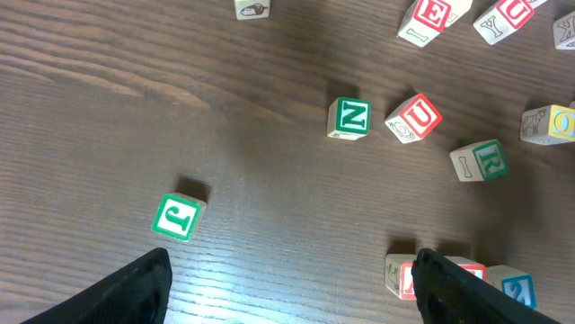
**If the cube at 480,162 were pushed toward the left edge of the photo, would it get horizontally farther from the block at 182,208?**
No

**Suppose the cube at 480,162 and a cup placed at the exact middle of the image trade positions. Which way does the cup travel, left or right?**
Right

